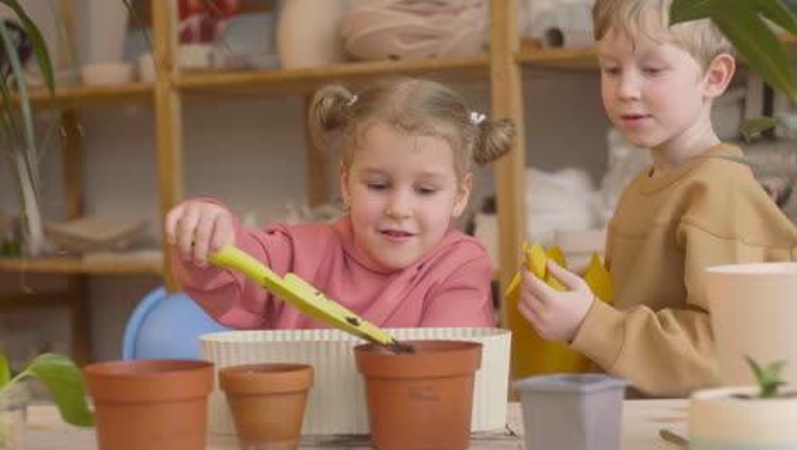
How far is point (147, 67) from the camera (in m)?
5.837
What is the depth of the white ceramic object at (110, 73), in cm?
595.2
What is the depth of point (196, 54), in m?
5.750
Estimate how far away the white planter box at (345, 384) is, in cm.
209.9
